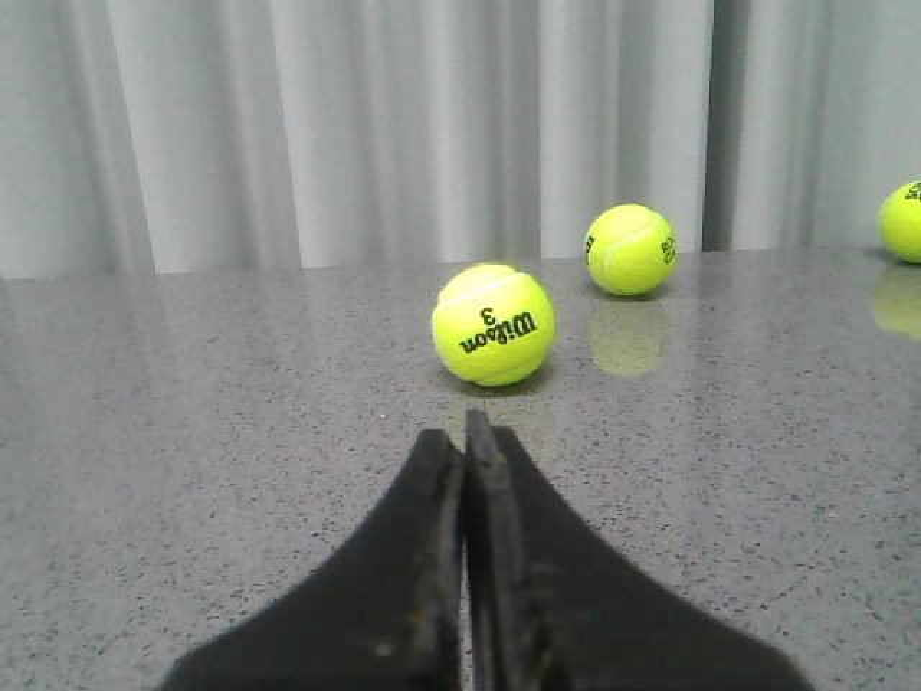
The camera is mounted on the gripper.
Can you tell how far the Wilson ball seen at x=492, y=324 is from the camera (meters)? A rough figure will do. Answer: 0.36 m.
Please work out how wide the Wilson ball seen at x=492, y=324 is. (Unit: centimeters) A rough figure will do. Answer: I'd estimate 7 cm.
